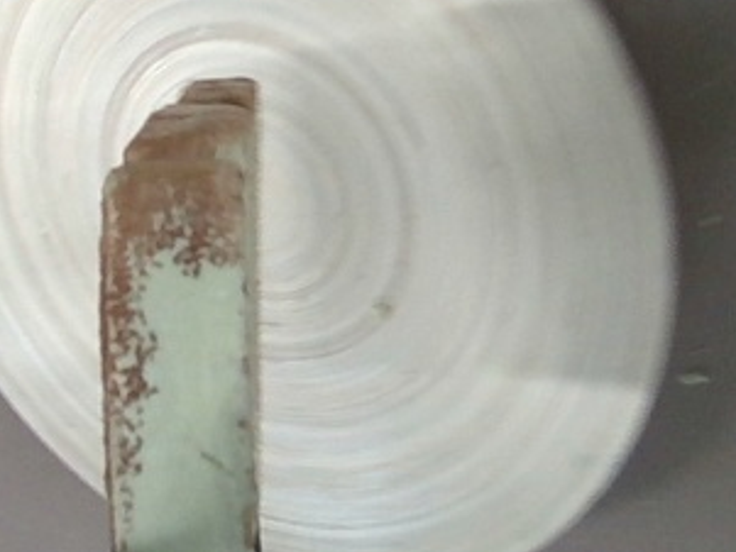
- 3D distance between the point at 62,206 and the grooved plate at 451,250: 6.5in
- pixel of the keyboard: Not in frame
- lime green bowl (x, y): Not in view
